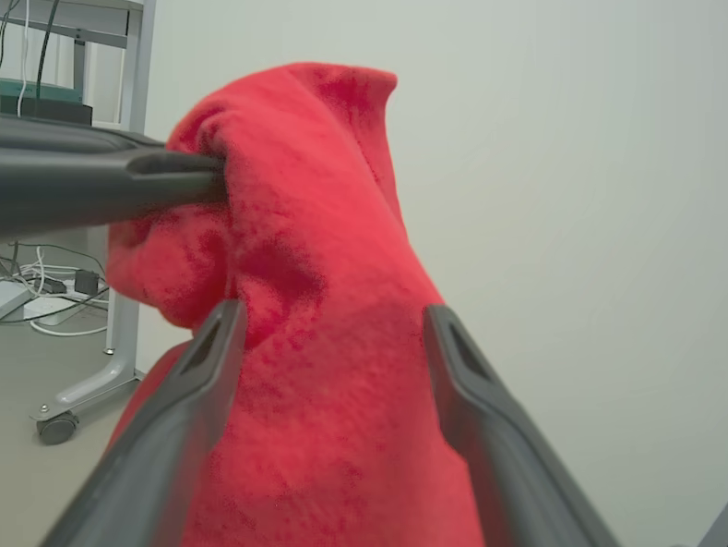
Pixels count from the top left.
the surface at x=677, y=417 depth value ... 53 cm
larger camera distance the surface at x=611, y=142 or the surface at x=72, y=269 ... the surface at x=72, y=269
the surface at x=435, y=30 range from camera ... 55 cm
